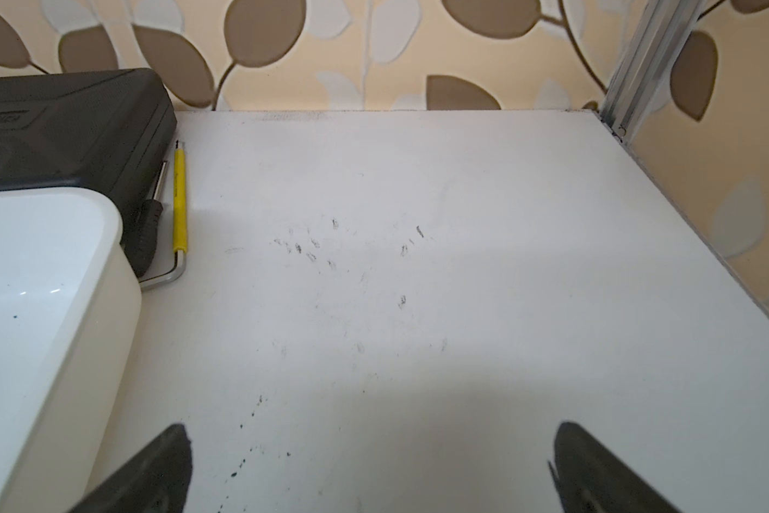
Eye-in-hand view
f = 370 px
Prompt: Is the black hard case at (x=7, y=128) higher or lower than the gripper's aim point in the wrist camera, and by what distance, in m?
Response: 0.035 up

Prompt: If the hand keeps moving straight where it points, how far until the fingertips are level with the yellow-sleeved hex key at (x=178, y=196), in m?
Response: 0.234

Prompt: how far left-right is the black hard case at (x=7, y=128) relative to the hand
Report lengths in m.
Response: 0.278 left

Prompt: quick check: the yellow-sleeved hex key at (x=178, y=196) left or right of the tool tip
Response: left

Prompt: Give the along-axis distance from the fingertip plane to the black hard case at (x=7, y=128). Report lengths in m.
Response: 0.221

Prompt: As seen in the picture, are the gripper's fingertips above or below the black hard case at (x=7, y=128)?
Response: below

